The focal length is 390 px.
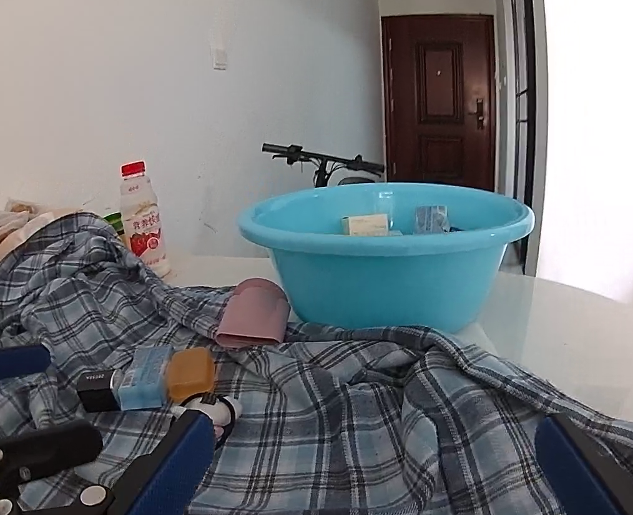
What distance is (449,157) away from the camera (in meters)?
3.902

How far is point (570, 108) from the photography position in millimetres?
1160

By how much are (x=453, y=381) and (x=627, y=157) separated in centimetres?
150.9

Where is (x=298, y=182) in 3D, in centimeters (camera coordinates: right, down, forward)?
(-10.7, -42.9, 216.8)

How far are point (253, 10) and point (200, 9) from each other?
15.99 inches

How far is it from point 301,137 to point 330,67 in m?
0.742

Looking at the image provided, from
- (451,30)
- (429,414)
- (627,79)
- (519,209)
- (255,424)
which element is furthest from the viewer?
(451,30)

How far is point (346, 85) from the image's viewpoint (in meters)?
2.833

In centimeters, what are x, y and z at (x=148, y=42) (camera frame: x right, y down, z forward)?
(-56.7, -71.0, 102.9)

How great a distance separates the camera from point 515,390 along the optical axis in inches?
8.19

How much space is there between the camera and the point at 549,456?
8.2cm

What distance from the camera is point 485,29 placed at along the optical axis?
325.9 centimetres

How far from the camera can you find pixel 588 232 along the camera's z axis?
1.286m

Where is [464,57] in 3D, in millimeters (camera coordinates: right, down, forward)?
(1462, -2179, 3466)

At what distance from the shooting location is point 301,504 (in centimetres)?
19.1

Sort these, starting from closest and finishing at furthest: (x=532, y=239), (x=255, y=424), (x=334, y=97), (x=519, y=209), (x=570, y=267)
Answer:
(x=255, y=424), (x=519, y=209), (x=570, y=267), (x=532, y=239), (x=334, y=97)

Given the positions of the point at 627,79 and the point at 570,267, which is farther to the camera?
the point at 570,267

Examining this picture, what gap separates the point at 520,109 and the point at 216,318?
2980mm

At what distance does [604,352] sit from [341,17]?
3.037 m

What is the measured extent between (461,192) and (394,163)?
3852 mm

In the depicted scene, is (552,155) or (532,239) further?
(532,239)

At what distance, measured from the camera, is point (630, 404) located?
22.0 centimetres
